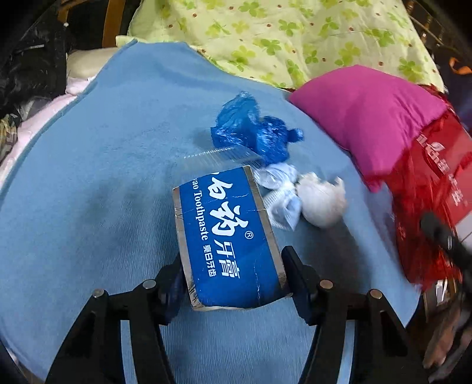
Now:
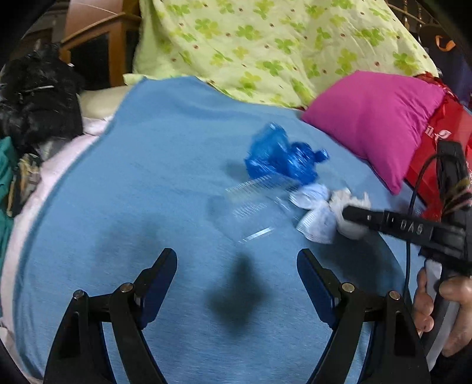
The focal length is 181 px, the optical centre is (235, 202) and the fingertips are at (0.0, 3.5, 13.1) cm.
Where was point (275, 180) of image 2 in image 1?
[237, 153]
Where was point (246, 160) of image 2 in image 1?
[212, 129]
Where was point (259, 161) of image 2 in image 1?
[226, 131]
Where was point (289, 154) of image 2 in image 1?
[259, 127]
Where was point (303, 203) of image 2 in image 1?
[266, 182]
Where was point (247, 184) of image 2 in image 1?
[208, 153]
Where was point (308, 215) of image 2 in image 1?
[270, 195]
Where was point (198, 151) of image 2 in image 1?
[170, 117]
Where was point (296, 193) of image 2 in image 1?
[260, 170]
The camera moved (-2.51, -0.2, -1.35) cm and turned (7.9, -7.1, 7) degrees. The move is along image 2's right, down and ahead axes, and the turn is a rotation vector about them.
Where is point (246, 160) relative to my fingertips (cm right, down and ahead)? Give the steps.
Match in image 1: (212, 129)
Lens distortion: too large to triangulate
Estimated depth ≈ 23.3 cm
Right of the camera = (x − centre x) × depth ÷ focal length = (246 − 235) × 23.3 ÷ 181 = 1.4 cm
Down from the camera = (y − centre y) × depth ÷ focal length = (160 − 202) × 23.3 ÷ 181 = -5.4 cm
From the fingertips = (right, down, depth) − fingertips = (1.4, -5.4, 23.3) − (0.0, 3.5, 13.1) = (1.4, -8.9, 10.2) cm
If I closed now, would that point be between the fingertips? no
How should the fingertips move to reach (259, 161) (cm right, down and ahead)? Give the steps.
Match in image 1: (226, 131)
Lens distortion: too large to triangulate
Estimated depth ≈ 22.6 cm
Right of the camera ≈ 3.1 cm
Down from the camera ≈ -5.3 cm
From the fingertips = (right, down, depth) − fingertips = (3.1, -5.3, 22.6) − (0.0, 3.5, 13.1) = (3.1, -8.8, 9.5) cm
If I closed now, would that point be between the fingertips? no
